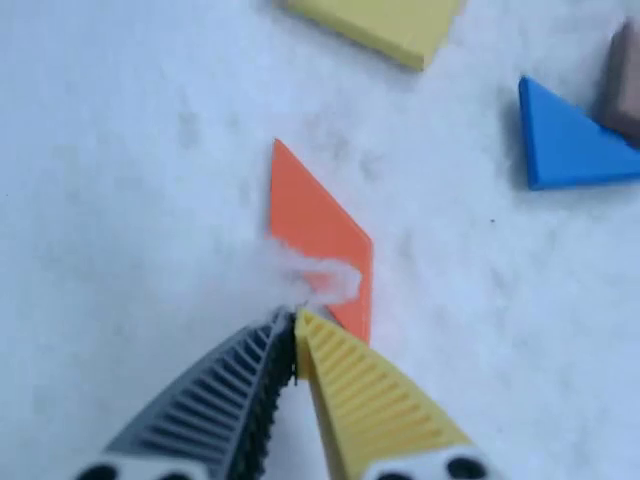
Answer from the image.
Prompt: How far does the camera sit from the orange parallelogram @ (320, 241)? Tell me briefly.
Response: Along the camera's viewing axis, the orange parallelogram @ (320, 241) is 0.136 metres out.

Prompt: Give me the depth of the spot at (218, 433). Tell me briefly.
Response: Along the camera's viewing axis, the spot at (218, 433) is 0.088 metres out.

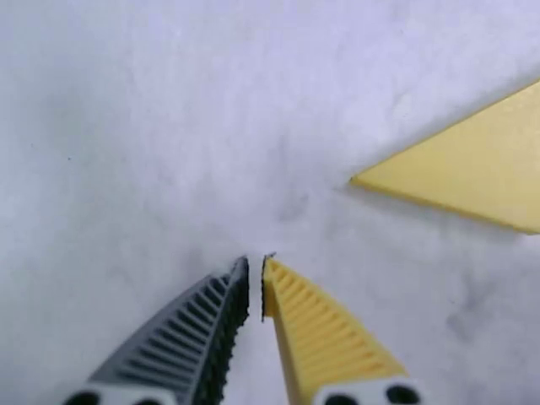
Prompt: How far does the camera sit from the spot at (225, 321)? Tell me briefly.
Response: Along the camera's viewing axis, the spot at (225, 321) is 0.104 metres out.

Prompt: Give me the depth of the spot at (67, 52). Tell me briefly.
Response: Along the camera's viewing axis, the spot at (67, 52) is 0.148 metres out.

